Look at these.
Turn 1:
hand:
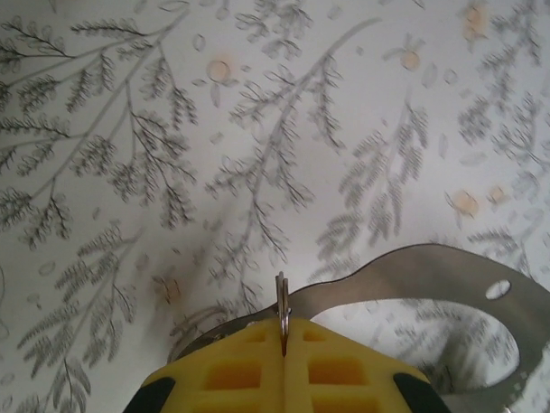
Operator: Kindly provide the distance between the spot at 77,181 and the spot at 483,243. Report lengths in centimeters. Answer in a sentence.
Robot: I'd say 19.4 cm.
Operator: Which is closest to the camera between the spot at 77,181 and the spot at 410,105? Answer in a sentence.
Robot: The spot at 77,181 is closest.
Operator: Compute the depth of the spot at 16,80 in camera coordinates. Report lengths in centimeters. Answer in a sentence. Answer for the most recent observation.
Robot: It's 13.5 cm away.
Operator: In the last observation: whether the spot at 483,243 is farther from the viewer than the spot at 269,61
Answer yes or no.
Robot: Yes.
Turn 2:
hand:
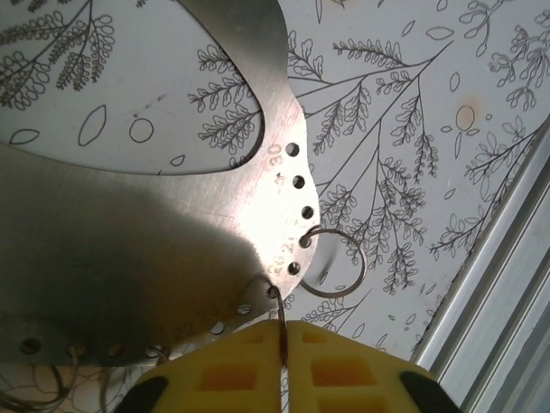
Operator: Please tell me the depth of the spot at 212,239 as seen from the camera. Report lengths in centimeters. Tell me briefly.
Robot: Approximately 10.1 cm.
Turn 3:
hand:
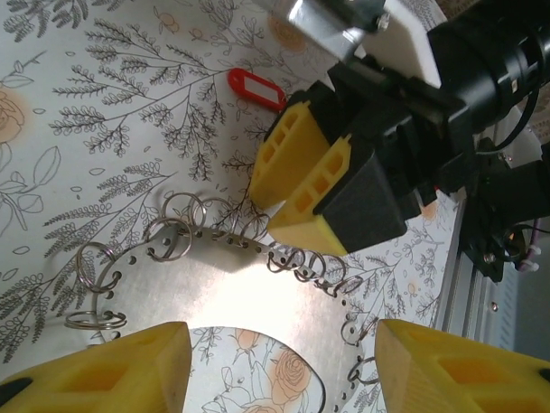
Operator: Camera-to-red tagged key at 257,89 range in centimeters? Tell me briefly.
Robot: Somewhere near 24.9 cm.
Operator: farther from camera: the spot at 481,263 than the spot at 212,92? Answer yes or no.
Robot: Yes.
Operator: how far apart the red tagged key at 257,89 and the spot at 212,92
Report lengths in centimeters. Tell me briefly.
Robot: Around 3.6 cm.
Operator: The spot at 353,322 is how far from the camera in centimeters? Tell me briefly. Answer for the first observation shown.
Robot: About 16.9 cm.
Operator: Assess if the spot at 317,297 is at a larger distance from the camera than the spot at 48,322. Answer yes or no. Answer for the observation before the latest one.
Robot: Yes.
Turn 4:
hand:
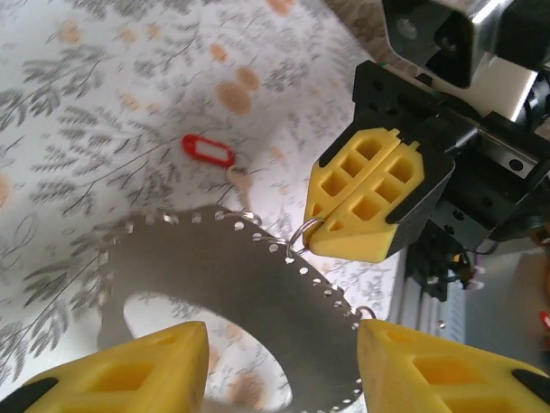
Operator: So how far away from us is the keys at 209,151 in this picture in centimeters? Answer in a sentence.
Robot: That's 29.4 cm.
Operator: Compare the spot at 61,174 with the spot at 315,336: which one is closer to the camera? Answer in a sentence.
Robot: That's the spot at 315,336.
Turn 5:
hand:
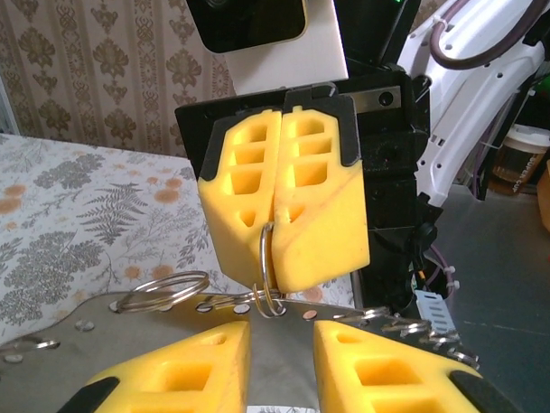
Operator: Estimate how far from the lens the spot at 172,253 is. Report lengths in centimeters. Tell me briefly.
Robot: 50.2 cm or so.
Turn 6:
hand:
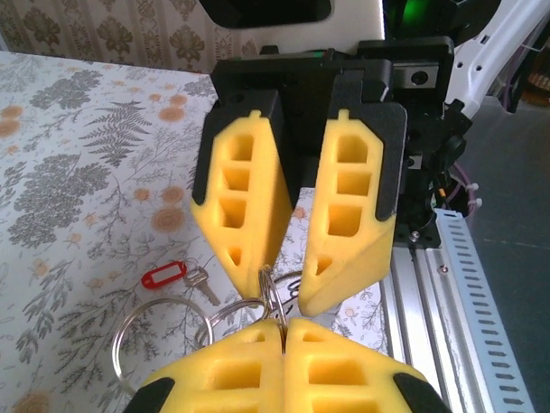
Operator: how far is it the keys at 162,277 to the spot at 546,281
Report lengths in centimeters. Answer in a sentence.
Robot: The distance is about 45.0 cm.
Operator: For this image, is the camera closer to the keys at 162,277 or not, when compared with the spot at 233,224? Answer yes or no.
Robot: No.
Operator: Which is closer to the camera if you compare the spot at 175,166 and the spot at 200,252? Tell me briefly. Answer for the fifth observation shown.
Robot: Should be the spot at 200,252.
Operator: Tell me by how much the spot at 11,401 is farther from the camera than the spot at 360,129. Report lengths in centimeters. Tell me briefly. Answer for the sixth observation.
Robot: 18.1 cm more distance.
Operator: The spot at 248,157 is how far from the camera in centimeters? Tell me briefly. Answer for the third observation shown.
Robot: 23.1 cm or so.
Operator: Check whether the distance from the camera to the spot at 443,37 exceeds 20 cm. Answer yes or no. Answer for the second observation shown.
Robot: No.
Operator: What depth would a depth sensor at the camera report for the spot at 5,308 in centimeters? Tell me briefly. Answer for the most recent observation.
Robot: Somewhere near 34.4 cm.
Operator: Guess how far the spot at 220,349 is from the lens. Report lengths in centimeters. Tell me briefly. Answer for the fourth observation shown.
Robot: Roughly 23.4 cm from the viewpoint.
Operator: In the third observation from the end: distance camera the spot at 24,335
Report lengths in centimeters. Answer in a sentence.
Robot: It's about 17.5 cm away.
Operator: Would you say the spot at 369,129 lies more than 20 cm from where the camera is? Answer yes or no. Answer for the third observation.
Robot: No.
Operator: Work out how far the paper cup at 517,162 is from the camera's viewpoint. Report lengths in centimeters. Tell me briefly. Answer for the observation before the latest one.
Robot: 70.3 cm or so.
